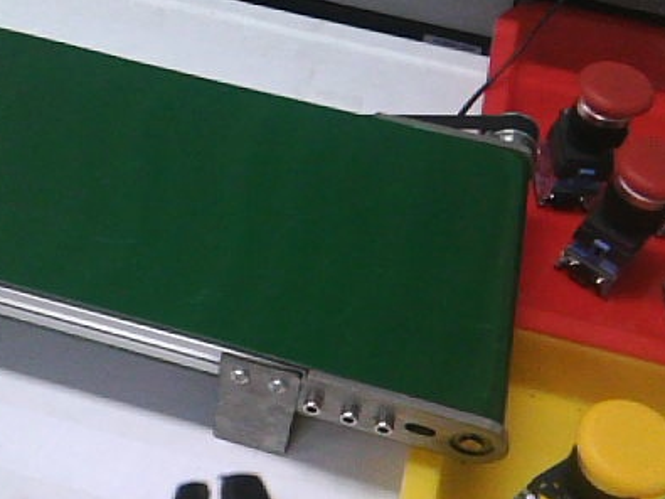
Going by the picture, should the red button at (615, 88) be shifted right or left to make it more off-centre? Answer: Right.
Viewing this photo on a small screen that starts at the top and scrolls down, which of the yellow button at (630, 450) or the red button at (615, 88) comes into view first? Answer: The red button.
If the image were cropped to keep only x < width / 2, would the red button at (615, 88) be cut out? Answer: Yes.
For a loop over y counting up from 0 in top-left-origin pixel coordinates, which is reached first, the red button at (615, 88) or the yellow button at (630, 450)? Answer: The red button.
